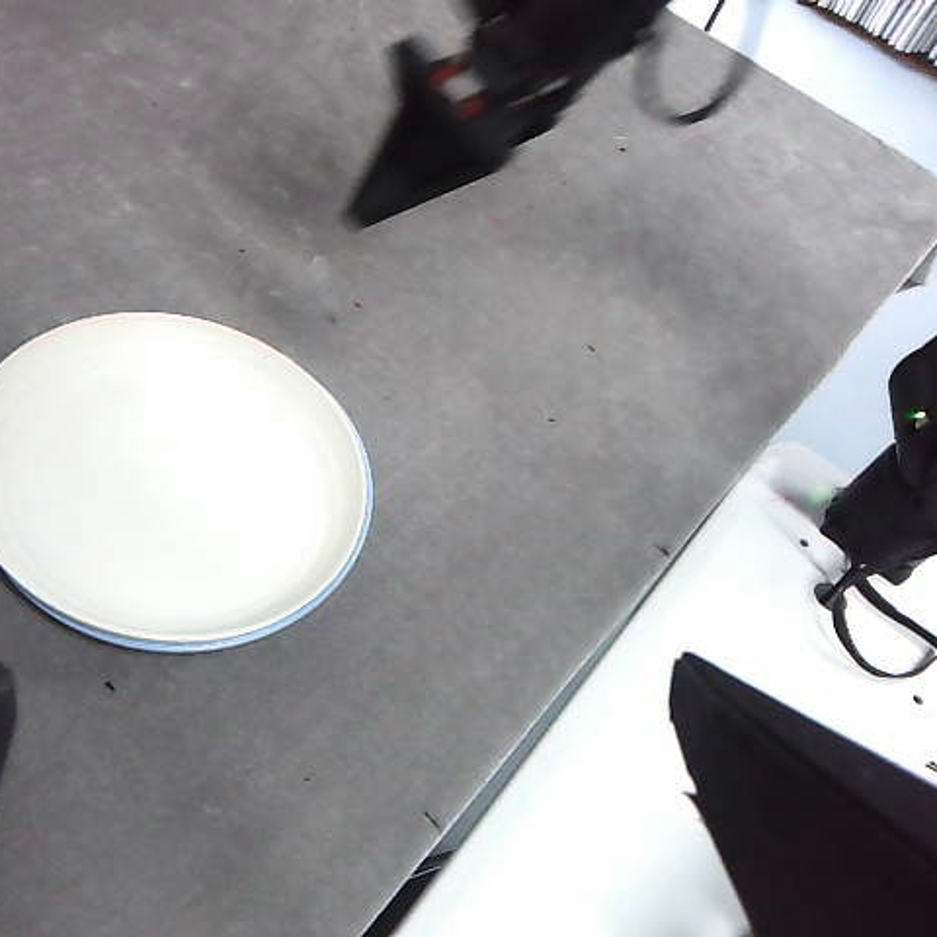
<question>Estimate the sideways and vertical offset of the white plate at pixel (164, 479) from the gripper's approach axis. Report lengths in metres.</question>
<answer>It's 0.098 m left and 0.100 m down.</answer>
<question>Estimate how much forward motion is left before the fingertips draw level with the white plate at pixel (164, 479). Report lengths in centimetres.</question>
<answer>Close to 33.7 cm.</answer>
